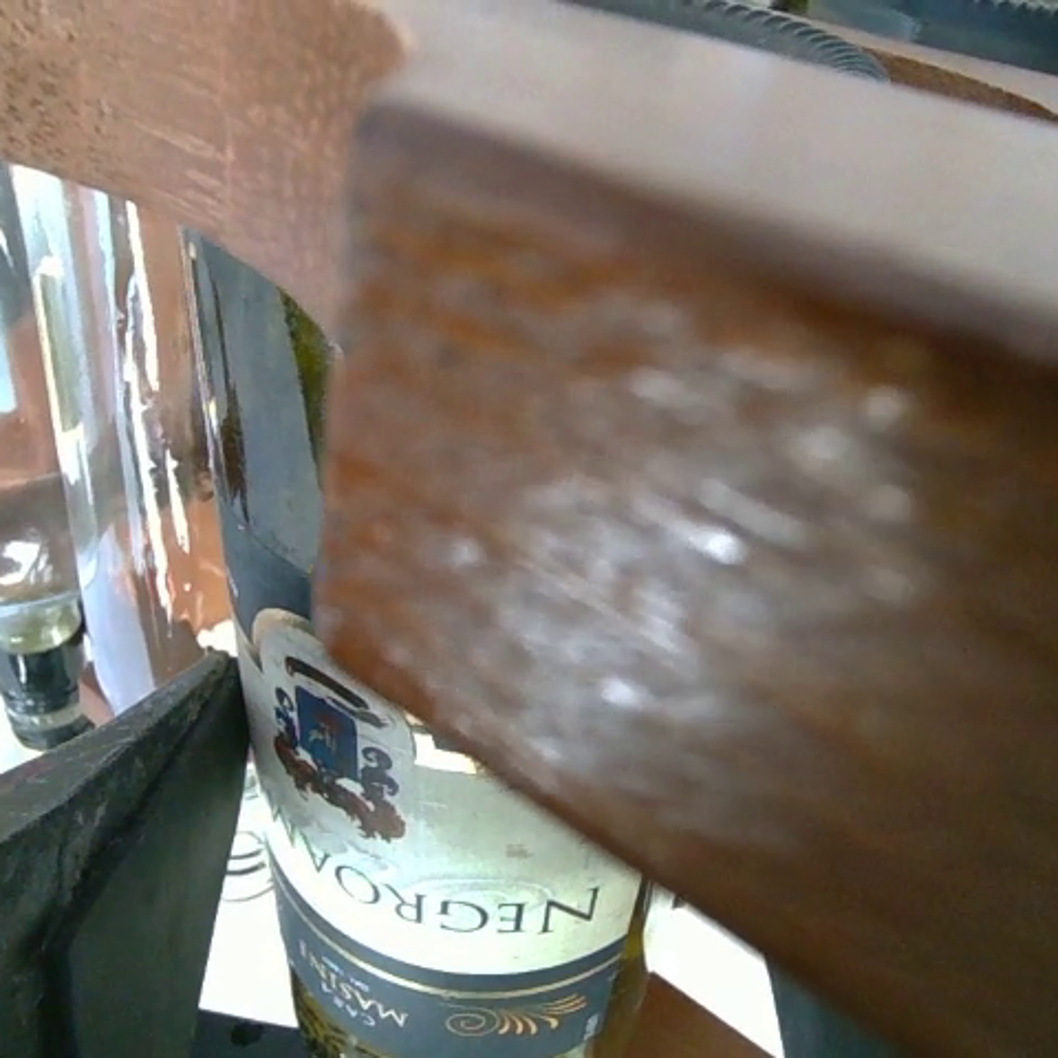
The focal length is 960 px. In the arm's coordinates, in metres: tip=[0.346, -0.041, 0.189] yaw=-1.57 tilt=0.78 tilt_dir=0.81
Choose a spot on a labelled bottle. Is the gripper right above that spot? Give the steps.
Labelled bottle: pixel (459, 909)
Going straight down, the gripper lands at: (495, 666)
Error right in the picture ~ 0.020 m (measured parallel to the ground, though from here the point appears left of the landing spot)
Error up in the picture ~ -0.012 m
Picture right, in the arm's axes = (cos(yaw), sin(yaw)) = (cos(-1.57), sin(-1.57)) = (0.001, -1.000)
Picture up, in the arm's axes = (-sin(yaw), cos(yaw)) = (1.000, 0.001)
Move = error right * picture right + error up * picture up = 0.020 * (0.001, -1.000) + (-0.012) * (1.000, 0.001) = (-0.012, -0.020) m
New position = tip + move = (0.346, -0.041) + (-0.012, -0.020) = (0.334, -0.061) m
Length of the move = sqrt((-0.012)**2 + (-0.020)**2) = 0.023 m
Lined up (within 0.02 m)? 0.023 >= 0.02, so no
